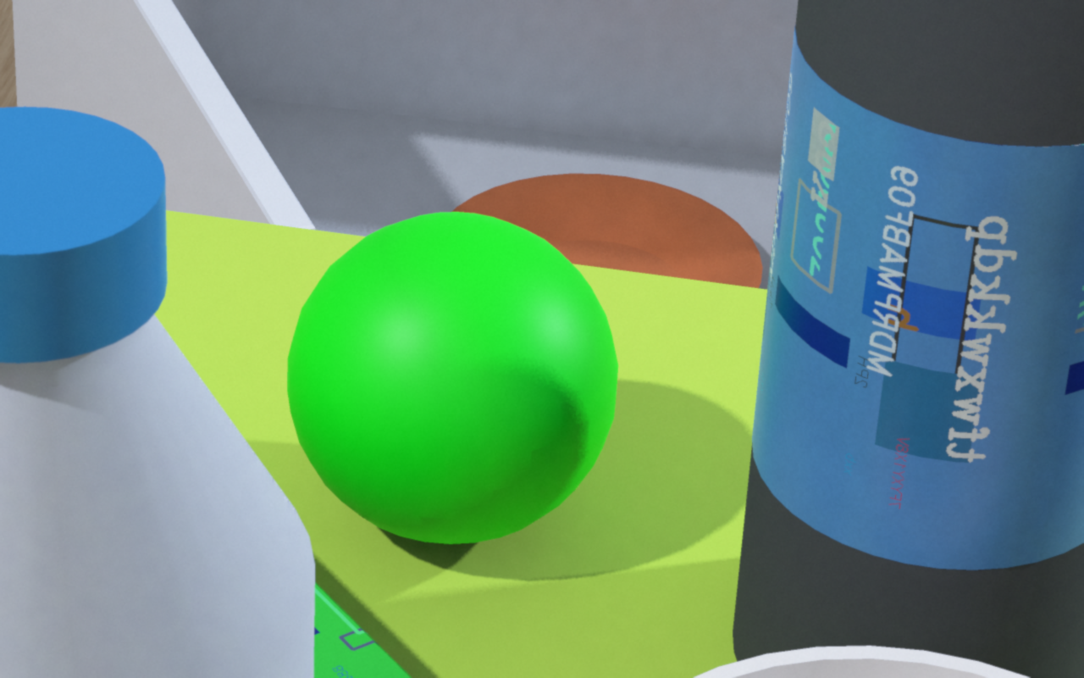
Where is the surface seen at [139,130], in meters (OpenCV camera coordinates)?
(-0.158, -0.081, 1.272)

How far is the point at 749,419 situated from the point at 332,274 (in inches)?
3.72

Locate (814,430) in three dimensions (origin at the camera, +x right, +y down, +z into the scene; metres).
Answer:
(0.042, 0.014, 0.498)

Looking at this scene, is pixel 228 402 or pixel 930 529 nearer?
pixel 930 529

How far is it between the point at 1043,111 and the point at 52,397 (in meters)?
0.174

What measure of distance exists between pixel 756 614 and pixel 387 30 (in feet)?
4.153

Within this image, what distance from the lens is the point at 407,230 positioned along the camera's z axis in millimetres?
545

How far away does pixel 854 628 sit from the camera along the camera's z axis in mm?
511

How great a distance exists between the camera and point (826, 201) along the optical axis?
18.83 inches

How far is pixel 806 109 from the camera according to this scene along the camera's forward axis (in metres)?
0.478

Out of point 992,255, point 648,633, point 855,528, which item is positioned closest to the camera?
point 992,255

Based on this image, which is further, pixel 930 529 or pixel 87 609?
pixel 930 529

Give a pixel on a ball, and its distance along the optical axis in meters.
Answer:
(452, 378), 0.529 meters

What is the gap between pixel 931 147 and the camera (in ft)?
1.513

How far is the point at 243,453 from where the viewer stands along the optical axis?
0.359 metres

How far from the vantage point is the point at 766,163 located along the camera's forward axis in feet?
5.817

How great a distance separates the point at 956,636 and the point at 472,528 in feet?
0.283

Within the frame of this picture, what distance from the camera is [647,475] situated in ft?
1.918
